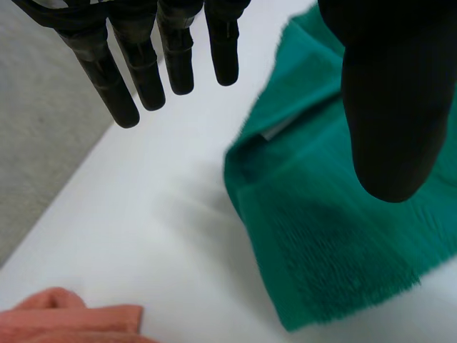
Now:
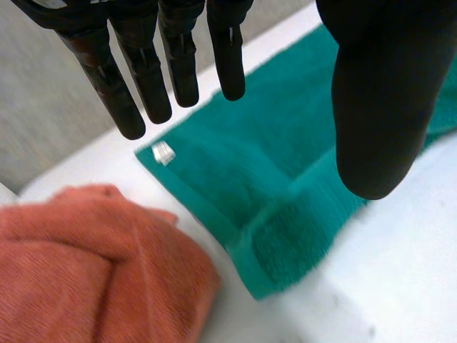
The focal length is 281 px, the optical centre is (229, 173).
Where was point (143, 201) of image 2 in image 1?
[100, 294]
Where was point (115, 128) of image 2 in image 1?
[53, 202]
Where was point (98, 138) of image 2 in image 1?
[39, 220]
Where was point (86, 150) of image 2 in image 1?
[29, 239]
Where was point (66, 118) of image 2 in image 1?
out of view
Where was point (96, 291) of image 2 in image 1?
out of view
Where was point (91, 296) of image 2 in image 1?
out of view
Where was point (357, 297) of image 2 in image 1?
out of view
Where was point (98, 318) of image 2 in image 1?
out of view
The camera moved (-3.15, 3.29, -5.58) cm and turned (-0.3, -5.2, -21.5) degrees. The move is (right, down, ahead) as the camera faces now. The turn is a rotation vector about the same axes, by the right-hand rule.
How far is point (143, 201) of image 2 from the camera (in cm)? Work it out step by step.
Same point in image 1: (100, 294)
Lens distortion: small
Without the rotation = (100, 294) rotated by (0.3, 5.2, 21.5) degrees = (96, 239)
Disparity in x = 96 - 143 = -47 px
Pixels from centre = 96 - 229 = -133 px
Depth = (focal length * move right - pixels from centre * move ahead) / disparity = (281 * (-3.15) - (-133) * (-5.58)) / (-47) = (-885.15 - 742.14) / (-47) = -1627.29 / (-47) = 34.6 cm
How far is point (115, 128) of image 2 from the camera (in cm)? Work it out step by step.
Same point in image 1: (53, 202)
Lens distortion: small
Without the rotation = (53, 202) rotated by (0.3, 5.2, 21.5) degrees = (88, 141)
Disparity in x = 88 - 115 = -27 px
Pixels from centre = 88 - 229 = -141 px
Depth = (focal length * move right - pixels from centre * move ahead) / disparity = (281 * (-3.15) - (-141) * (-5.58)) / (-27) = (-885.15 - 786.78) / (-27) = -1671.93 / (-27) = 61.9 cm
